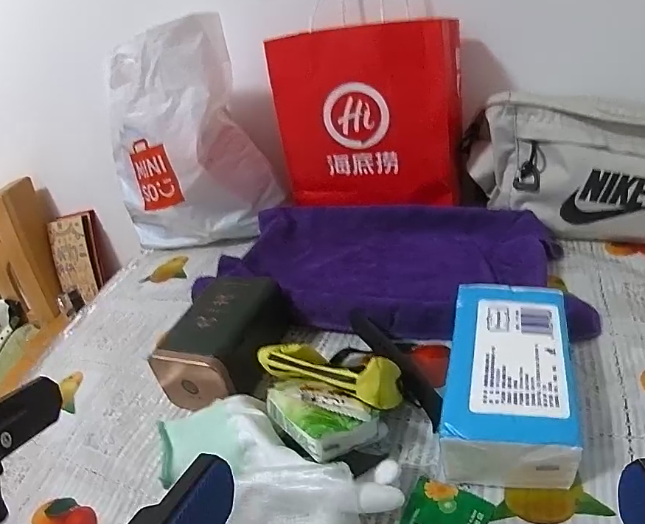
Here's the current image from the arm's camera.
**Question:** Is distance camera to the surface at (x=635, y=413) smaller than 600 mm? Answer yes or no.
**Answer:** Yes

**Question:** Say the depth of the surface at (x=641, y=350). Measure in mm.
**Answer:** Around 328 mm

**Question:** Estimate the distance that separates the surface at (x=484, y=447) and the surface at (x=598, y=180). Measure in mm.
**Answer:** Around 381 mm

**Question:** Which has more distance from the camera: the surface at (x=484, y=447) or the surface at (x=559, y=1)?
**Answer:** The surface at (x=559, y=1)

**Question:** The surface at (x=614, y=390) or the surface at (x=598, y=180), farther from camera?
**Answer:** The surface at (x=598, y=180)

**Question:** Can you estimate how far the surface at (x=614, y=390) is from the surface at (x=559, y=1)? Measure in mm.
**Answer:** Around 521 mm

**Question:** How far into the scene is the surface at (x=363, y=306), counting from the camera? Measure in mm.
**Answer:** Around 409 mm

